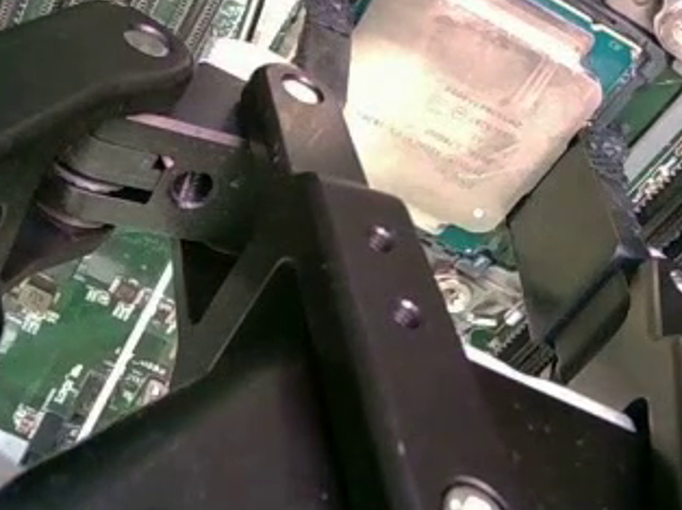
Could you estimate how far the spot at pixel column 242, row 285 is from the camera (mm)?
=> 97 millimetres.
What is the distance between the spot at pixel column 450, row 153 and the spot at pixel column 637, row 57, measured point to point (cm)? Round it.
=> 4 centimetres.
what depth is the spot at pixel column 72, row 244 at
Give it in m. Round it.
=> 0.11 metres.
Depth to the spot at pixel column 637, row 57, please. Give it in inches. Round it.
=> 6 inches.
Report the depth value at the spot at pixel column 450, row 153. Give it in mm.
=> 150 millimetres.
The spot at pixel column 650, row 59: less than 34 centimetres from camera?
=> Yes.
